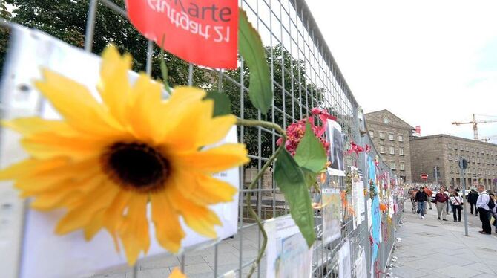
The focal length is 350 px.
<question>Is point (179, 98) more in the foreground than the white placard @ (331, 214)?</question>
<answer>Yes.</answer>
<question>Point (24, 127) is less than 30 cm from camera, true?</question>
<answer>No.</answer>
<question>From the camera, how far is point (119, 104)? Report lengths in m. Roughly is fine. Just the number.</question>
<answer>0.49</answer>
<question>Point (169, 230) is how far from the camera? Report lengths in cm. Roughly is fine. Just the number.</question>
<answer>56</answer>
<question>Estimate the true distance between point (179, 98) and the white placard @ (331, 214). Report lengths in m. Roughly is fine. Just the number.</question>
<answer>1.49</answer>
